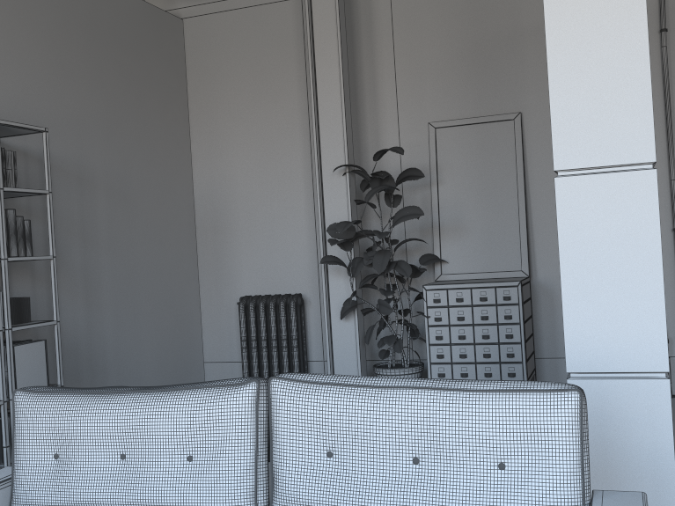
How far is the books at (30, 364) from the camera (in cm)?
487.7
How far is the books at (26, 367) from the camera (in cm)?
489.3
